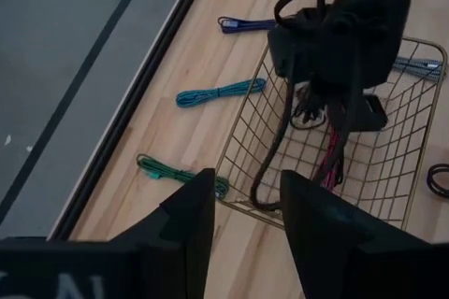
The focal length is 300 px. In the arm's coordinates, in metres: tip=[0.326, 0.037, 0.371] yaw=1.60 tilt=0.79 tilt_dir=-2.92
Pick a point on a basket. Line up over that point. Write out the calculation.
Basket: pixel (383, 153)
Spot straight below the gripper: (283, 249)
Gap right in the picture ≈ 0.164 m
Gap up in the picture ≈ 0.134 m
Picture right, in the arm's axes = (cos(yaw), sin(yaw)) = (cos(1.60), sin(1.60)) = (-0.029, 1.000)
Picture up, in the arm's axes = (-sin(yaw), cos(yaw)) = (-1.000, -0.029)
Move = gap right × picture right + gap up × picture up = 0.164 × (-0.029, 1.000) + 0.134 × (-1.000, -0.029) = (-0.139, 0.160) m
Goal = tip + move = (0.326, 0.037) + (-0.139, 0.160) = (0.187, 0.197) m
Distance to move = √((-0.139)² + 0.160²) = 0.212 m
Lined up before the move (within 0.02 m)? 0.212 ≥ 0.02, so no
